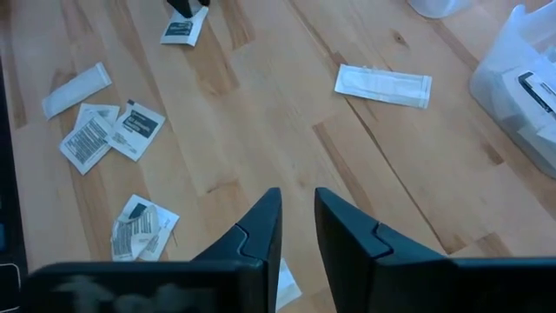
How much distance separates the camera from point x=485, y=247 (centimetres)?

22.6 cm

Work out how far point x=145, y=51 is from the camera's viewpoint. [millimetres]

345 mm

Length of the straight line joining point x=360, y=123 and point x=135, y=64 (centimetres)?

27.2 cm

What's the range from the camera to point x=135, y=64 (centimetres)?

34.1 cm

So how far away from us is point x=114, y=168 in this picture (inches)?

11.8 in

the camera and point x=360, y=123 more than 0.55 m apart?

No

